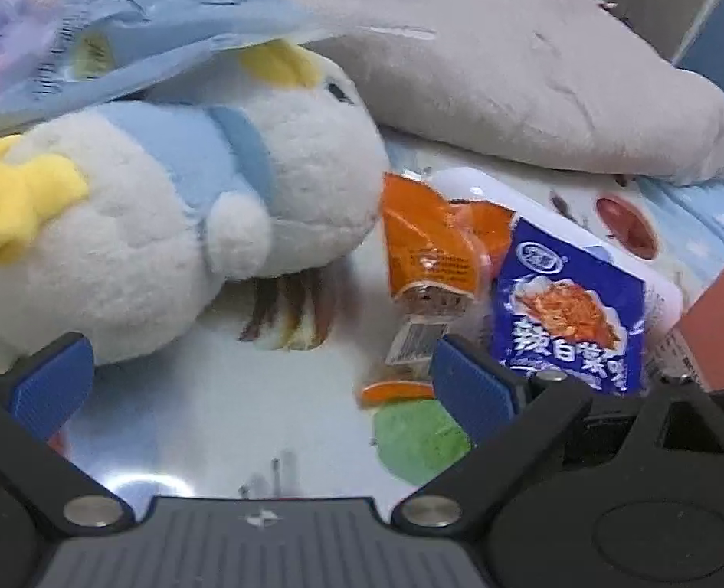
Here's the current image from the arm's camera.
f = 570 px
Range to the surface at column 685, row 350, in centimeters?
34.2 centimeters
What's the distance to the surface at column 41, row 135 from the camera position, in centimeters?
17.0 centimeters
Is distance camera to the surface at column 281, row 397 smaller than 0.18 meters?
No
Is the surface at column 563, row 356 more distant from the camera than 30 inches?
No
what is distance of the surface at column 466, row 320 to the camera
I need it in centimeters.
29.2 centimeters
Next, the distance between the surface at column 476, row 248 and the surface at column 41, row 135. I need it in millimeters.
210 millimeters
